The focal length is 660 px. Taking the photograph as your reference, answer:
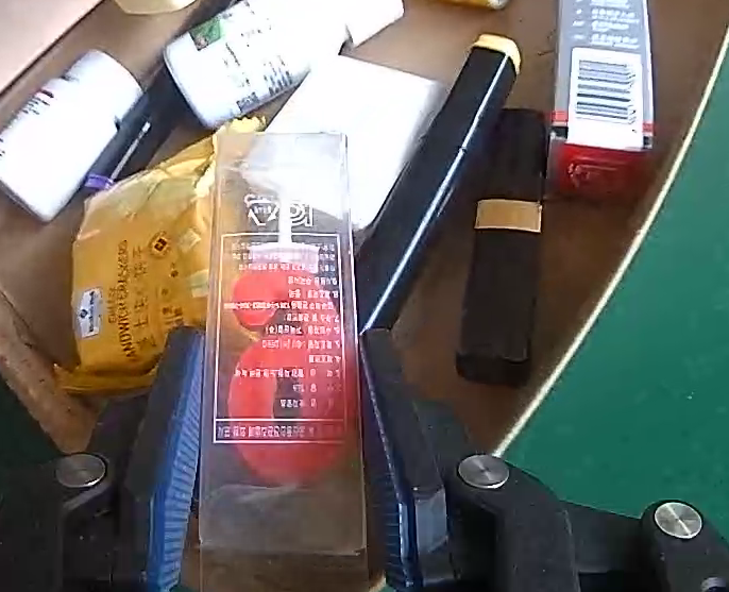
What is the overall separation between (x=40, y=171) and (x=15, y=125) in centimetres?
1.9

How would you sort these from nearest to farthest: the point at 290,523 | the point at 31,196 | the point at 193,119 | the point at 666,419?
1. the point at 290,523
2. the point at 666,419
3. the point at 31,196
4. the point at 193,119

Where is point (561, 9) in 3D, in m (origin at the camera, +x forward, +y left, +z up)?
(0.168, -0.058, 0.079)

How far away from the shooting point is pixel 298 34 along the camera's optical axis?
7.40 inches

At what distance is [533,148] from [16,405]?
0.576 ft

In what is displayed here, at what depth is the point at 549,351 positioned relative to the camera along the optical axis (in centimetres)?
15.4

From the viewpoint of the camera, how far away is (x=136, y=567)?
68 mm

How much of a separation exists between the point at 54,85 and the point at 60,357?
9.2 centimetres

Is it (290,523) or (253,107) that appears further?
(253,107)

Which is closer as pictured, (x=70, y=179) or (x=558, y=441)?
(x=558, y=441)

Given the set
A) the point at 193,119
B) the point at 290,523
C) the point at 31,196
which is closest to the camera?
the point at 290,523

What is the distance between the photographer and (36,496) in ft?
0.233

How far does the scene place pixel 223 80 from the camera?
189mm

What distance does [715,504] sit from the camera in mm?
133

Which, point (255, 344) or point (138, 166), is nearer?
point (255, 344)

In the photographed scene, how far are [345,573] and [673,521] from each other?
0.061m

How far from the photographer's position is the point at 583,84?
155mm

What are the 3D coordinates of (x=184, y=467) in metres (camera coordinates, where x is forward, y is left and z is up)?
(0.092, 0.026, -0.026)

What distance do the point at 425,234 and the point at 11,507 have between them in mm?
109

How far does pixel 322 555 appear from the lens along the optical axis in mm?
108

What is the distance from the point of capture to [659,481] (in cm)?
13.9

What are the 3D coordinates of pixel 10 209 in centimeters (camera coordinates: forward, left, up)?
(21.9, 13.2, 2.9)

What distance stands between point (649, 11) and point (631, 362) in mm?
125
